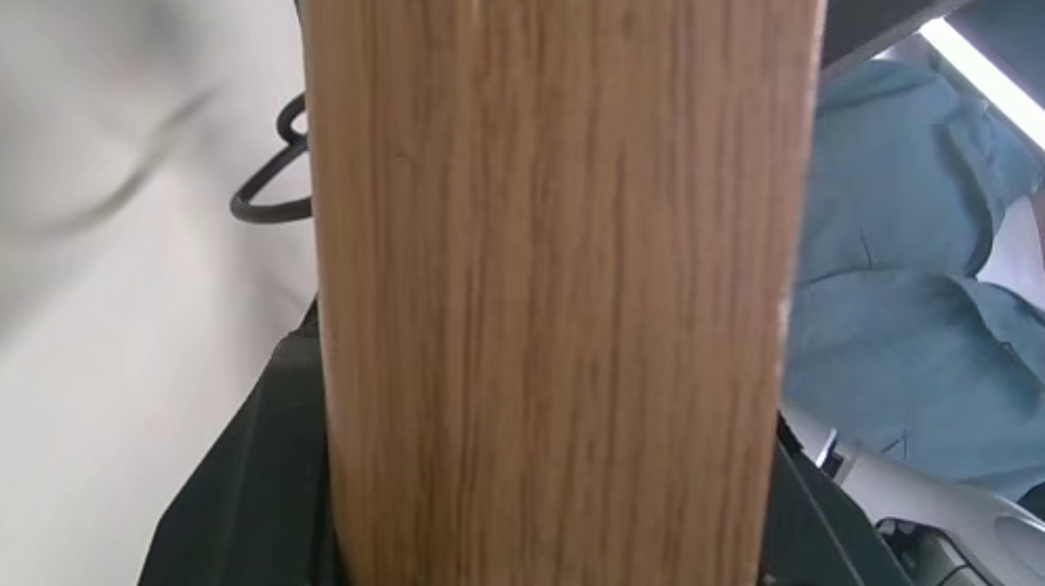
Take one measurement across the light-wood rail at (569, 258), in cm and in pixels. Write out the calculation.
Actual size ≈ 3.4 cm
Endpoints: (318, 258), (793, 258)
Size in the image = 793 − 318 = 475 px
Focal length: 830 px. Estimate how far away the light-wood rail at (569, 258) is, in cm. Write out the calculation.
Distance from the camera = focal length × actual size / size in the image = 830 × 3.4 / 475 = 5.9 cm
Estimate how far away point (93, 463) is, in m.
0.235
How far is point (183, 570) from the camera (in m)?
0.061
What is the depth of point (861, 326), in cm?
81.6
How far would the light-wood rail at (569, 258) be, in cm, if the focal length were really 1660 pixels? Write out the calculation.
Distance from the camera = focal length × actual size / size in the image = 1660 × 3.4 / 475 = 11.9 cm
